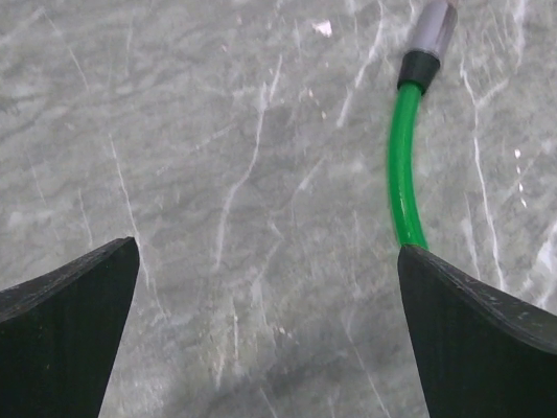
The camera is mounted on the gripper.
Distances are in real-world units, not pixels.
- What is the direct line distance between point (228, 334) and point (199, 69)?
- about 152 millimetres
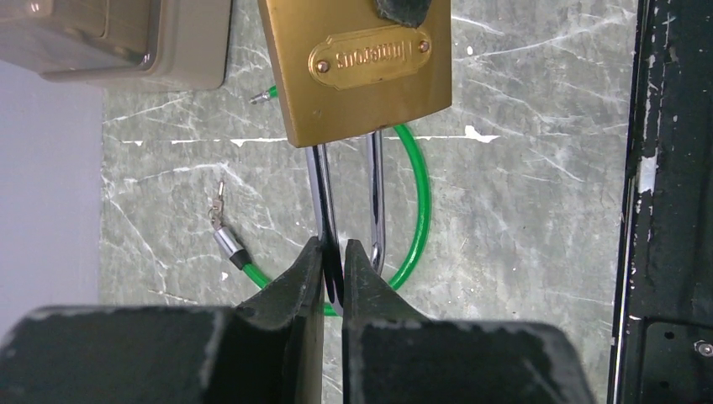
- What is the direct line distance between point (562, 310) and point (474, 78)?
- about 230 millimetres
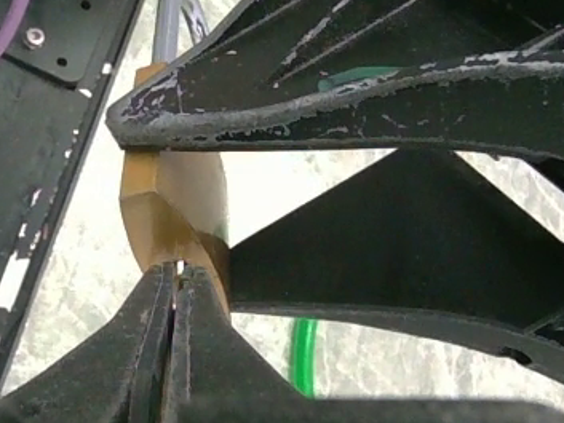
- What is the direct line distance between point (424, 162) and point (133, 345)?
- about 116 millimetres
